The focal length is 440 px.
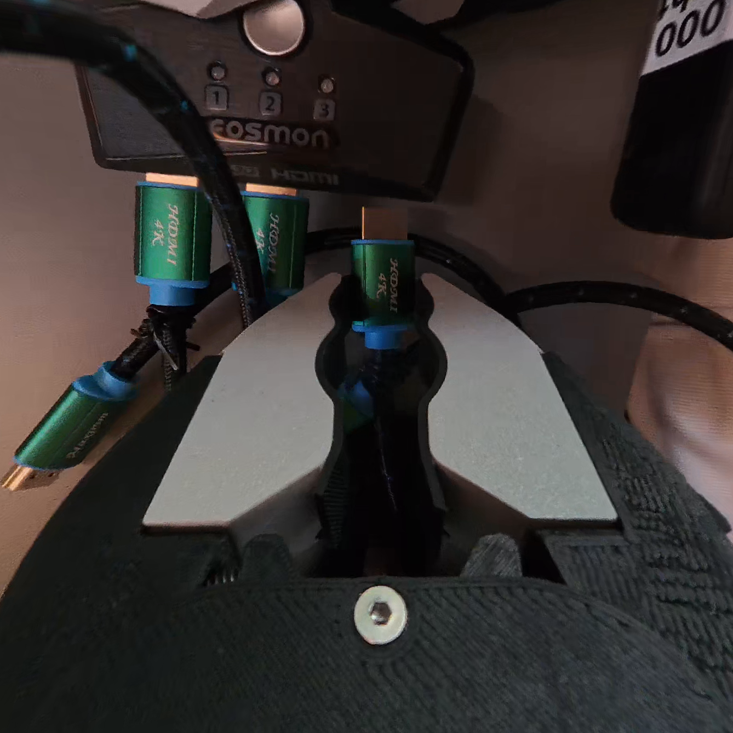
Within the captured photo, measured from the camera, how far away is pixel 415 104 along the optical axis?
0.339 feet

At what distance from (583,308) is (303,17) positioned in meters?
0.153

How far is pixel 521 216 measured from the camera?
0.175 m

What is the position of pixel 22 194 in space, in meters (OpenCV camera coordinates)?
(-0.110, -0.056, 0.140)

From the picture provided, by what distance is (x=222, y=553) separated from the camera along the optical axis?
0.214 ft

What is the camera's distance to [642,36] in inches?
6.91

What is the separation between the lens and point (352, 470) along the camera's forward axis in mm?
160

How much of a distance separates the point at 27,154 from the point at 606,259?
22.1 cm

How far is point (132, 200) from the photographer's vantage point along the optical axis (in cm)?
14.7

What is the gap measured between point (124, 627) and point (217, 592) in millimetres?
12

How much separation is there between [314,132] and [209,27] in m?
0.033

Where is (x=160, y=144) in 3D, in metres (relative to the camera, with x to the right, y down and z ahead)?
(-0.050, -0.055, 0.103)

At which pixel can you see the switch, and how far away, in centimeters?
(274, 104), 10.1 centimeters

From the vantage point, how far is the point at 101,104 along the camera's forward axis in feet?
0.328

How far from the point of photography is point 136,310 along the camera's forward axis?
152 mm
